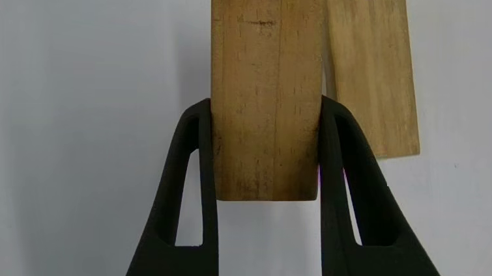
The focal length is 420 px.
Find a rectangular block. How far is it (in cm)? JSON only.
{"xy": [268, 7], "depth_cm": 11.6}
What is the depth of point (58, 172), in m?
0.176
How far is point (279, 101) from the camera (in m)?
0.121
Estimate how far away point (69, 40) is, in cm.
17.8
